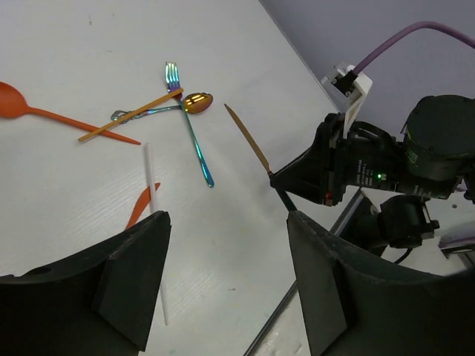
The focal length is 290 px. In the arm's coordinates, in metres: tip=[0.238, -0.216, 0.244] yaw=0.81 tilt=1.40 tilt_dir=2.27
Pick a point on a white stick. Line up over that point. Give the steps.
White stick: at (147, 150)
Going straight down, the gripper lands at: (123, 278)
Error right in the image ≈ 0.001 m
Error up in the image ≈ 0.168 m
Image right, in the arm's axes = (cos(yaw), sin(yaw)) = (cos(0.81), sin(0.81)) = (0.689, 0.724)
Image up, in the arm's axes = (-sin(yaw), cos(yaw)) = (-0.724, 0.689)
Move = error right × image right + error up × image up = 0.001 × (0.689, 0.724) + 0.168 × (-0.724, 0.689) = (-0.121, 0.116) m
Goal = tip + move = (0.238, -0.216) + (-0.121, 0.116) = (0.117, -0.100) m
Length of the move = √((-0.121)² + 0.116²) = 0.168 m
Lined up before moving (within 0.02 m)? 0.168 ≥ 0.02, so no
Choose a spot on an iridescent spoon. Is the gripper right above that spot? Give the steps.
Iridescent spoon: at (197, 103)
Going straight down, the gripper lands at: (123, 278)
Error right in the image ≈ 0.062 m
Error up in the image ≈ 0.269 m
Image right, in the arm's axes = (cos(yaw), sin(yaw)) = (cos(0.81), sin(0.81)) = (0.689, 0.724)
Image up, in the arm's axes = (-sin(yaw), cos(yaw)) = (-0.724, 0.689)
Move = error right × image right + error up × image up = 0.062 × (0.689, 0.724) + 0.269 × (-0.724, 0.689) = (-0.152, 0.230) m
Goal = tip + move = (0.238, -0.216) + (-0.152, 0.230) = (0.086, 0.014) m
Length of the move = √((-0.152)² + 0.230²) = 0.276 m
Lined up (within 0.02 m)? 0.276 ≥ 0.02, so no
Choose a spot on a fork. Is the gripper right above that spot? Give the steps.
Fork: at (172, 77)
Going straight down, the gripper lands at: (123, 278)
Error right in the image ≈ 0.020 m
Error up in the image ≈ 0.311 m
Image right, in the arm's axes = (cos(yaw), sin(yaw)) = (cos(0.81), sin(0.81)) = (0.689, 0.724)
Image up, in the arm's axes = (-sin(yaw), cos(yaw)) = (-0.724, 0.689)
Move = error right × image right + error up × image up = 0.020 × (0.689, 0.724) + 0.311 × (-0.724, 0.689) = (-0.211, 0.229) m
Goal = tip + move = (0.238, -0.216) + (-0.211, 0.229) = (0.027, 0.013) m
Length of the move = √((-0.211)² + 0.229²) = 0.311 m
Lined up (within 0.02 m)? 0.311 ≥ 0.02, so no
